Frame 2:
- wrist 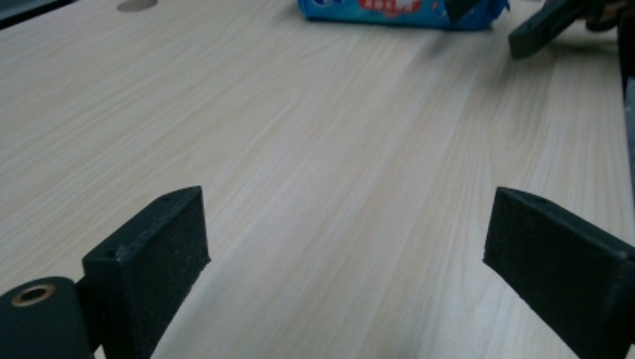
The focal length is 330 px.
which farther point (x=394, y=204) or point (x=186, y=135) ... Point (x=186, y=135).
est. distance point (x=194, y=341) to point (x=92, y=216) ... 4 in.
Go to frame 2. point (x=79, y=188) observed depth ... 8 in.
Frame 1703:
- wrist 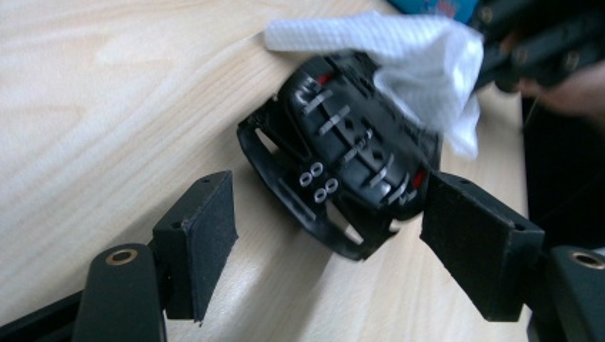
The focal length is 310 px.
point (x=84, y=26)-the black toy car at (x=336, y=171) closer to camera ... The black toy car at (x=336, y=171).
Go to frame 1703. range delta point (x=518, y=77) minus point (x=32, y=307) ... 3 in.
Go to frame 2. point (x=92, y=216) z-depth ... 7 in.
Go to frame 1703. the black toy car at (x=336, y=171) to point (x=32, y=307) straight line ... 3 in.
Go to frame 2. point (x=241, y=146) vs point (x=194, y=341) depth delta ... 3 in.
